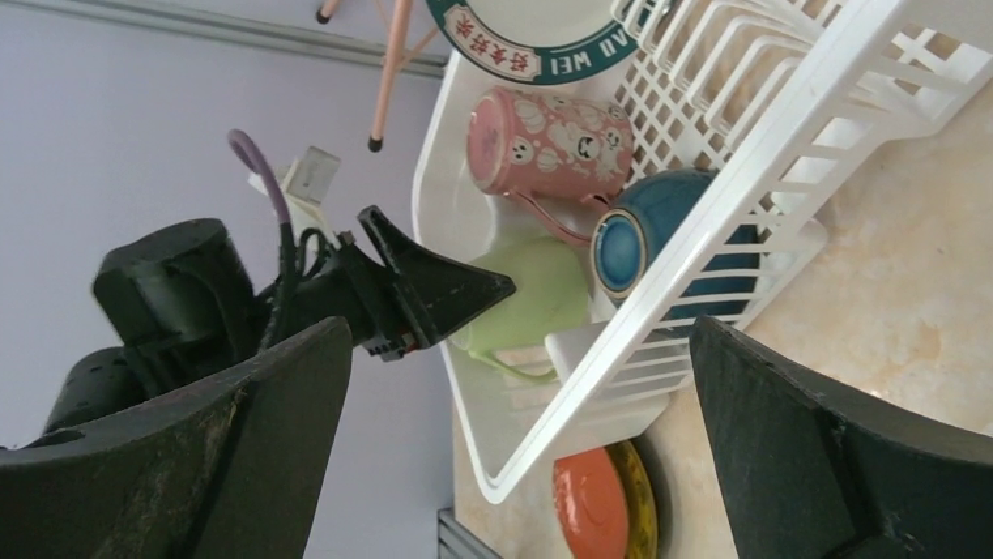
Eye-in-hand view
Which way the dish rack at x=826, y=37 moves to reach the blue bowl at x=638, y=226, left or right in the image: left.
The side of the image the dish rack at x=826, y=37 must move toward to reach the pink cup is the left.
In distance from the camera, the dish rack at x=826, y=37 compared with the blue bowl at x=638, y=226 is closer.
